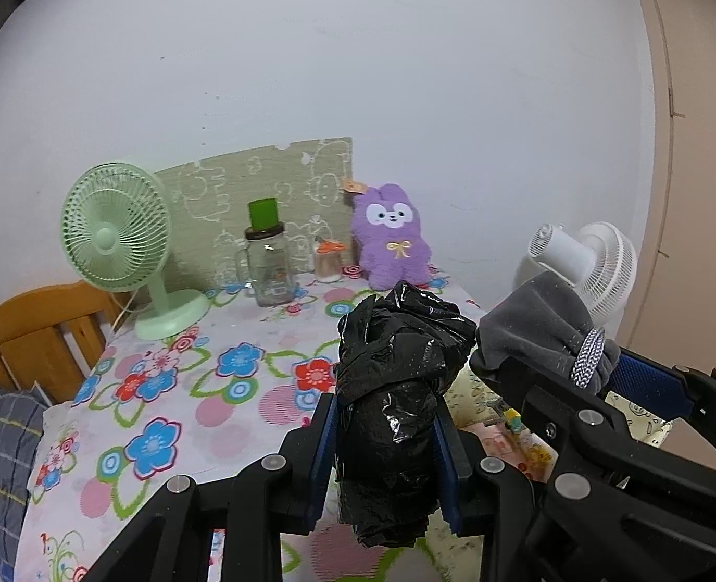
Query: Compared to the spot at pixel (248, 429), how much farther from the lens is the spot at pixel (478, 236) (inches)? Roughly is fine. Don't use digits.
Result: seventeen inches
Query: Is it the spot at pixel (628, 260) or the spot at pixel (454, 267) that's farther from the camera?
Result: the spot at pixel (454, 267)
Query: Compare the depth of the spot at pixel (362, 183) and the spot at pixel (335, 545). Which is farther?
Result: the spot at pixel (362, 183)
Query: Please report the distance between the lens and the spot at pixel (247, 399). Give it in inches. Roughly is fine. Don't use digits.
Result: fourteen inches
